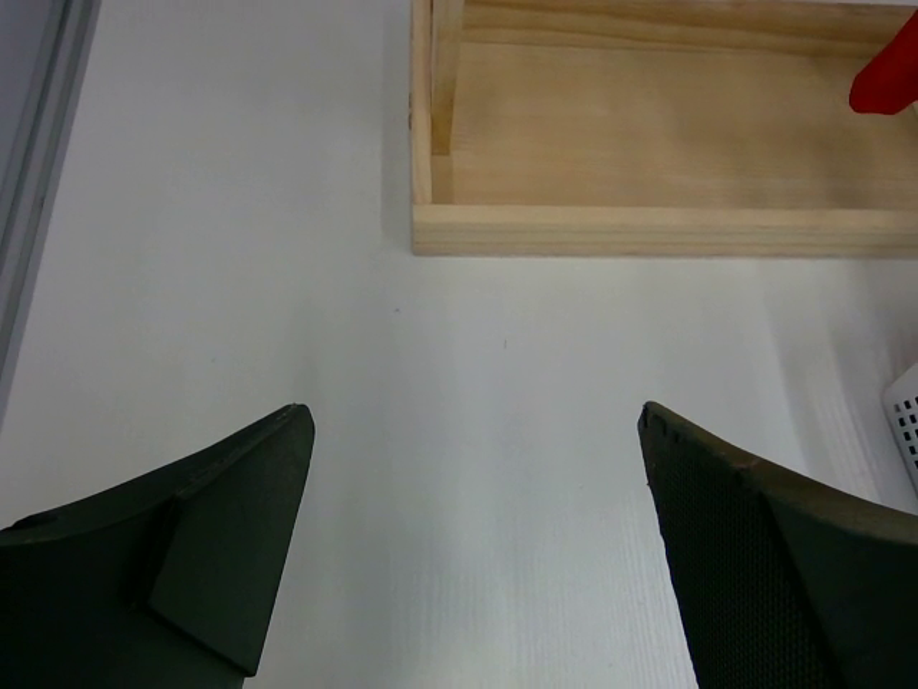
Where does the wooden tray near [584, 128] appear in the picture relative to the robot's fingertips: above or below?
Above.
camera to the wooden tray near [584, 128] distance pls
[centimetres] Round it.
50
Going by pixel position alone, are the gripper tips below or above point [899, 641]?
Above.
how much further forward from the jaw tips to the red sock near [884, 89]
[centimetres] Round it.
28
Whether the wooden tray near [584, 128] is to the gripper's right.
Yes.
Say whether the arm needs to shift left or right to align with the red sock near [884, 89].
right
